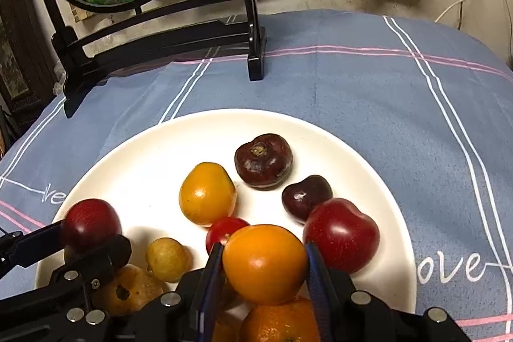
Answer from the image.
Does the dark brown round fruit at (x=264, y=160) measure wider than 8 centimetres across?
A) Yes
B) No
B
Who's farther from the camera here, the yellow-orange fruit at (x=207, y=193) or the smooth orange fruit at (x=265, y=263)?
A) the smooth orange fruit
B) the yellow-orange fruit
B
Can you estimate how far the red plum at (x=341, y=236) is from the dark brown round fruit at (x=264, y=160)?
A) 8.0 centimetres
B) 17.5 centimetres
A
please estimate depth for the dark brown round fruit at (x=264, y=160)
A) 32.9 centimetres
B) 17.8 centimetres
B
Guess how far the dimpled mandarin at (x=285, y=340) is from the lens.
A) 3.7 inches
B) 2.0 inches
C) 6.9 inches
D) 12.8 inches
A
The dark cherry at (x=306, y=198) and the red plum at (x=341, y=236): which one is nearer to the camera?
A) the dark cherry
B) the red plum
B
